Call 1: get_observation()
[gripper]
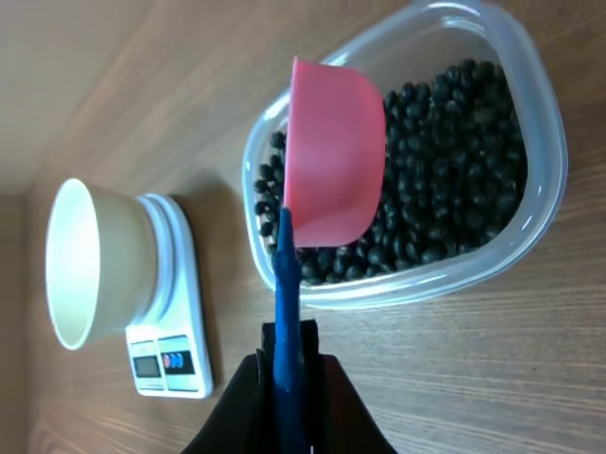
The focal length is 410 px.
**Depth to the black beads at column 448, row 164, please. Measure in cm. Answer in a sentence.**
I'd say 19.4 cm.

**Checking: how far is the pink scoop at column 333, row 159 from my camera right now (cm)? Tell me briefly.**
Looks like 13.3 cm.

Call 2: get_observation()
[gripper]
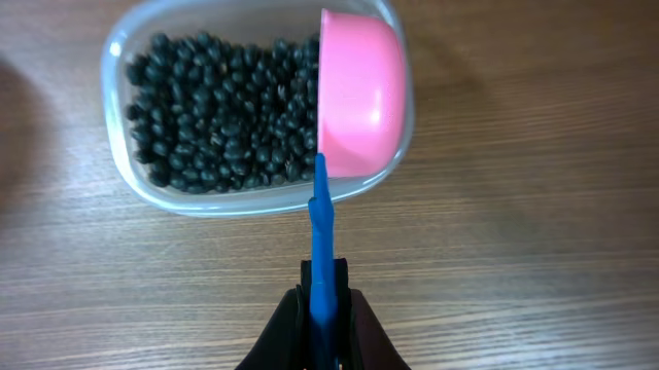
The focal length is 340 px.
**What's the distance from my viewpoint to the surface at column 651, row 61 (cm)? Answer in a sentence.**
I'd estimate 24.2 cm.

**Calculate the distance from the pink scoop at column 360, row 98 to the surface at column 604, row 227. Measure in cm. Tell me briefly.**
22.9 cm

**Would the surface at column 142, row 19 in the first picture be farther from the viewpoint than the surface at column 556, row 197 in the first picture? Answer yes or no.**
Yes

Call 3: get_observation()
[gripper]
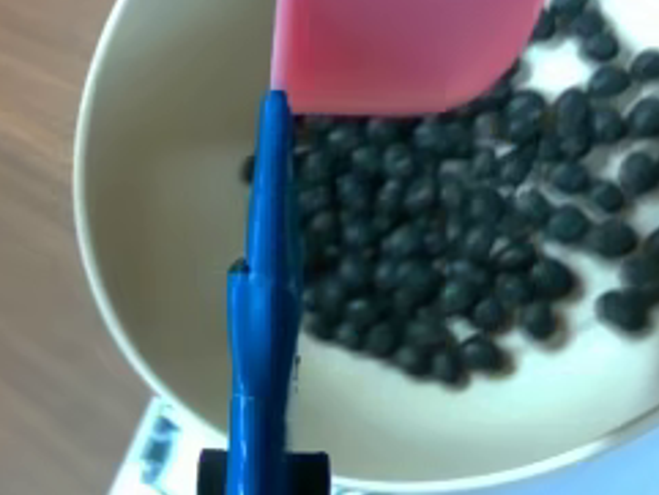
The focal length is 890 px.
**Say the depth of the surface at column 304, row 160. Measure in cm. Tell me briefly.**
24.3 cm from the camera.

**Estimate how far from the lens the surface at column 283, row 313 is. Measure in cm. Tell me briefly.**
8.8 cm from the camera.

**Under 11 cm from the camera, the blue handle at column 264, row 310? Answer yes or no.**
Yes

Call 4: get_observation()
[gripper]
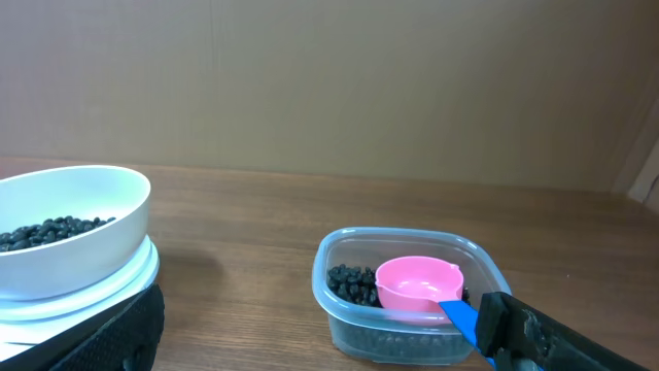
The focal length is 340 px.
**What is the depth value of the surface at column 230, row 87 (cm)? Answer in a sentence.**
It's 58.4 cm away.

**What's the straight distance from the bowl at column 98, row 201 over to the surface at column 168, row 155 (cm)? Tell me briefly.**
Approximately 27.6 cm.

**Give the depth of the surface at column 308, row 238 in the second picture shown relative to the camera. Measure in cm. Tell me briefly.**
24.6 cm, roughly.

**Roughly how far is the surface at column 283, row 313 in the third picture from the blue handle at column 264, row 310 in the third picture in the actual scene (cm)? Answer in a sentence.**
The distance is about 0.2 cm.

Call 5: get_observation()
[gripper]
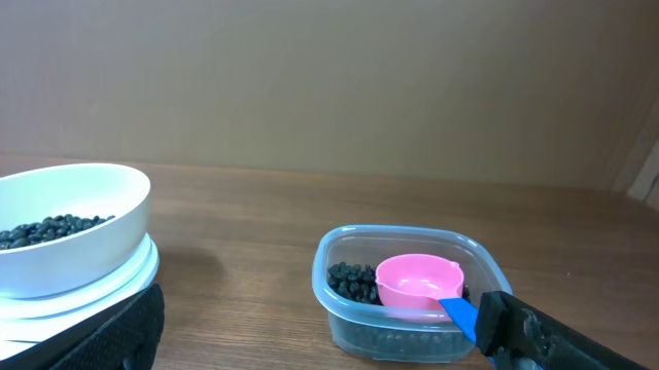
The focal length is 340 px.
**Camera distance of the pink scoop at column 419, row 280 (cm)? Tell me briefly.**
About 30.9 cm from the camera.

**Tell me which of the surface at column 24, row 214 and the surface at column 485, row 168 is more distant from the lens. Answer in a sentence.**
The farther one is the surface at column 485, row 168.

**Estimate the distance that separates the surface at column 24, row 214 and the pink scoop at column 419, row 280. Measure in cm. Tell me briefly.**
Estimated: 40.9 cm.

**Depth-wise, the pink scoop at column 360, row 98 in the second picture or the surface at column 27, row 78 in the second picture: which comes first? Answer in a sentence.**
That's the pink scoop at column 360, row 98 in the second picture.

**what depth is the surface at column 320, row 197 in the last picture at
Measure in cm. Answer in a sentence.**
The surface at column 320, row 197 in the last picture sits about 55.2 cm away.

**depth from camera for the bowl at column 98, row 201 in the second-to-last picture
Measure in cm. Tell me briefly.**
Around 38.0 cm.

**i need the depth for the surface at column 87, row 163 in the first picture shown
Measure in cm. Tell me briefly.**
67.9 cm, roughly.

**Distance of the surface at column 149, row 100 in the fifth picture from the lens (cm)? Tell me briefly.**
Depth: 59.9 cm.

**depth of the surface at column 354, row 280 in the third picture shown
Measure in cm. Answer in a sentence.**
I'd estimate 22.7 cm.

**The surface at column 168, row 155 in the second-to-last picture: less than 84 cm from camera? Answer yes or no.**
Yes

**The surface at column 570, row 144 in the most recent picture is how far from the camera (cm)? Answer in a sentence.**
It's about 60.2 cm away.

